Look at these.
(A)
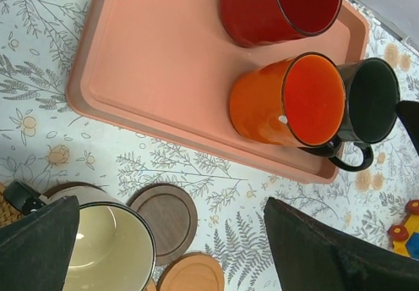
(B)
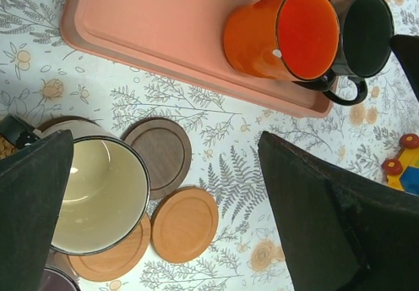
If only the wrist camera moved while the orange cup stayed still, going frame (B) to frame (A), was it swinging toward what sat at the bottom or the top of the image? the top
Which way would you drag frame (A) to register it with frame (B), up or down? up
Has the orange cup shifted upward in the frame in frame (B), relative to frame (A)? yes
